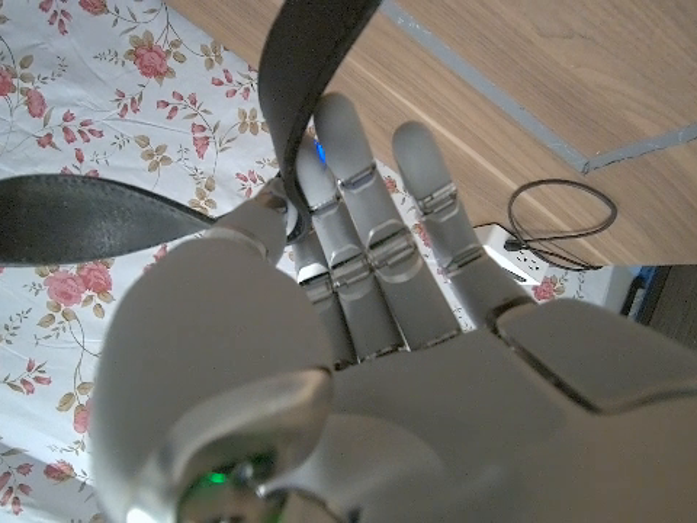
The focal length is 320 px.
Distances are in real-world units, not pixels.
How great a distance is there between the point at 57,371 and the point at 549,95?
0.745 meters

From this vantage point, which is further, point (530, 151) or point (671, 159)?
point (530, 151)

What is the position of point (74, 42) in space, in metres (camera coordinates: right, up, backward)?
(-0.465, 0.340, -0.512)

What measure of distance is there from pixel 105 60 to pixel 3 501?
665 millimetres

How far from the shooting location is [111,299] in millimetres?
491

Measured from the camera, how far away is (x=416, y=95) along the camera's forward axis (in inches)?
18.01

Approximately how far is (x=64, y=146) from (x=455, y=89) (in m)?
0.607

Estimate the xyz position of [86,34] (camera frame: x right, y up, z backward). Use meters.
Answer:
(-0.448, 0.356, -0.518)

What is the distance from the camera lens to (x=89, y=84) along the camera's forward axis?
514 mm

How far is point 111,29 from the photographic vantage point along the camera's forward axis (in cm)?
52.9

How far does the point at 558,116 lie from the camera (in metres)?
0.384

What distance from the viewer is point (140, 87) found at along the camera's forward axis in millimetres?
534

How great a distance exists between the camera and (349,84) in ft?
1.651

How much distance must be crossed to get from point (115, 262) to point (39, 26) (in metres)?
0.382

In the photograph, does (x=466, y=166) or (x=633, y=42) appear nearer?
(x=633, y=42)

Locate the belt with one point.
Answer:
[41,217]

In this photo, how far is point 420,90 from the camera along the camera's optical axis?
446mm
